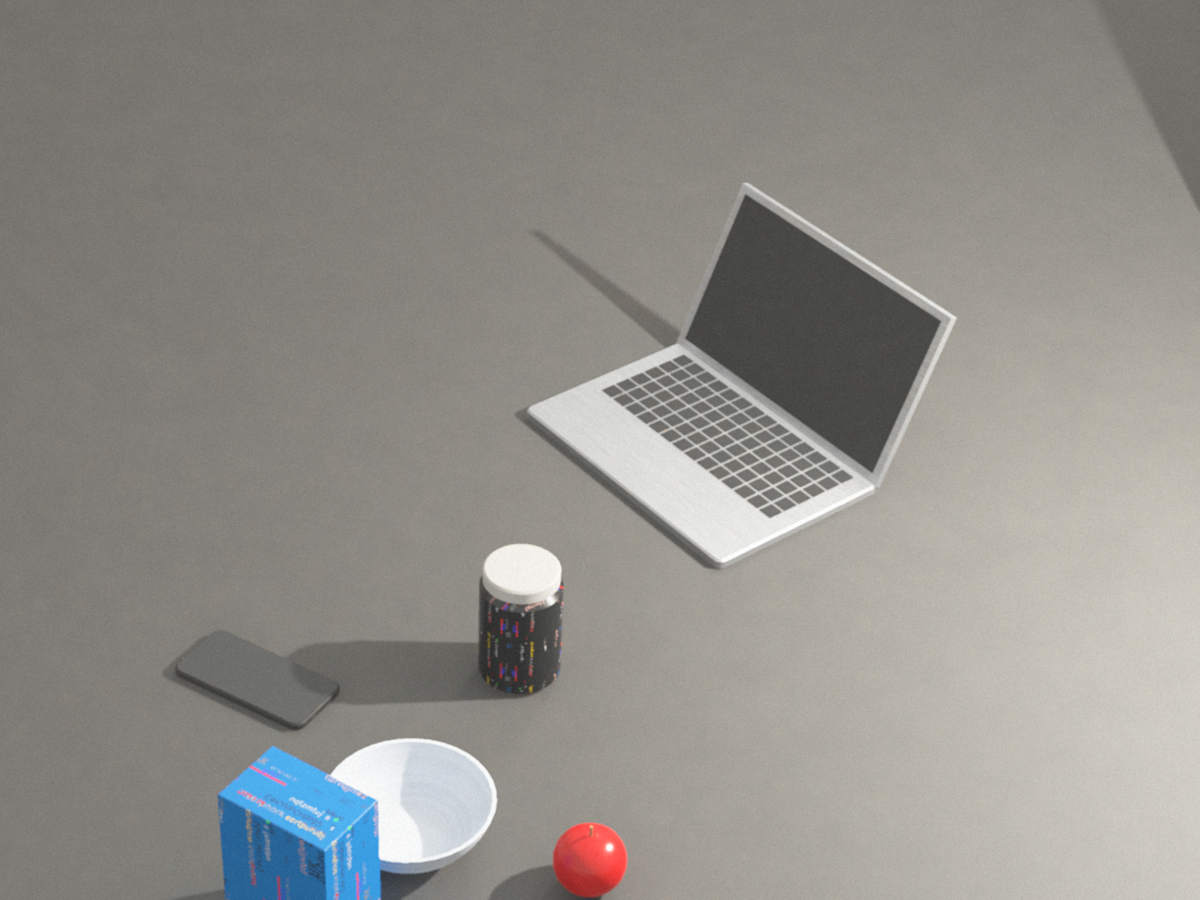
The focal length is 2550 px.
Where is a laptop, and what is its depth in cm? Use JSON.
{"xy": [761, 390], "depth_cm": 262.8}
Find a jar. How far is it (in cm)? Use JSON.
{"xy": [520, 619], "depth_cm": 221.8}
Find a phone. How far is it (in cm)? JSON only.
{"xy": [257, 679], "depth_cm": 226.9}
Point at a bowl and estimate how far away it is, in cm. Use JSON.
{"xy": [422, 801], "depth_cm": 215.7}
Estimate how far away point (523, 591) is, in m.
2.205
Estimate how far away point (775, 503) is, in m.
2.493
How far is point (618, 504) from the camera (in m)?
2.504
